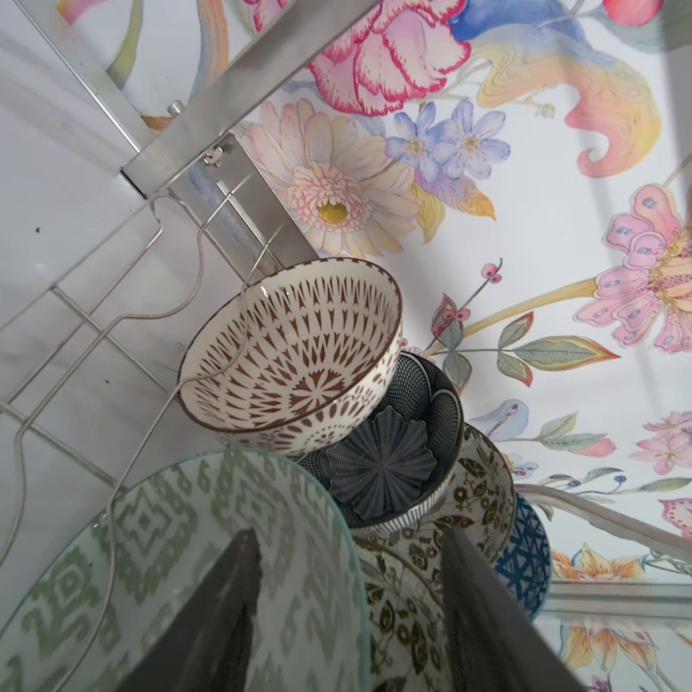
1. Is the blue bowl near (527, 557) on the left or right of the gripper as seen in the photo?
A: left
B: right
B: right
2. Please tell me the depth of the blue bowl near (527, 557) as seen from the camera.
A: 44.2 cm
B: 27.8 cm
B: 27.8 cm
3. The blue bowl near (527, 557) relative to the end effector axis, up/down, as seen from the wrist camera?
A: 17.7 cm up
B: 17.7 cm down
B: 17.7 cm down
